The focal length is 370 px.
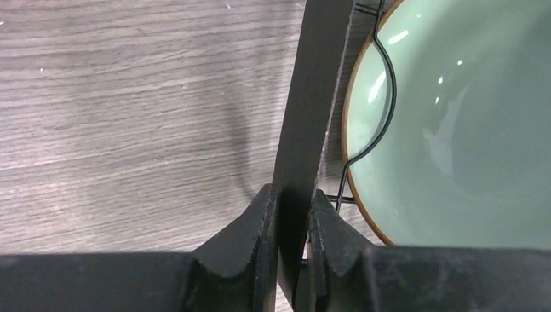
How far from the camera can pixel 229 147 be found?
0.183 m

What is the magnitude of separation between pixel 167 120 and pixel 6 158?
0.067m

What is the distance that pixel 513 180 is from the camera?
0.447 ft

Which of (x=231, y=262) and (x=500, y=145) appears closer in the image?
(x=231, y=262)

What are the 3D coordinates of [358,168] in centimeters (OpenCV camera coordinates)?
(4.0, 0.6, 17.5)

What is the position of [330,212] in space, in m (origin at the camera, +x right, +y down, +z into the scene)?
(0.017, 0.017, 0.112)

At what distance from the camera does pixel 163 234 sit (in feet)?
0.601

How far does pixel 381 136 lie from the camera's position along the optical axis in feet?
0.564

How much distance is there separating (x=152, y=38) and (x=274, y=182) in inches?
3.51

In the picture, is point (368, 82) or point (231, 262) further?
point (368, 82)

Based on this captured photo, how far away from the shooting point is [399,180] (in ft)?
0.548

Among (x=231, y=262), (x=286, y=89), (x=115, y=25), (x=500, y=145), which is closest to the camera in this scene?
(x=231, y=262)

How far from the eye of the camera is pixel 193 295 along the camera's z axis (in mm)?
40

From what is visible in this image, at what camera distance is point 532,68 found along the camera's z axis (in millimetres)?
129

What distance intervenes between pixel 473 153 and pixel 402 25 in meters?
0.062

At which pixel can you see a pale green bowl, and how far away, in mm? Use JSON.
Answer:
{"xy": [515, 106], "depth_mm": 135}

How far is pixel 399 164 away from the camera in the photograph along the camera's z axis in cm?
16.8
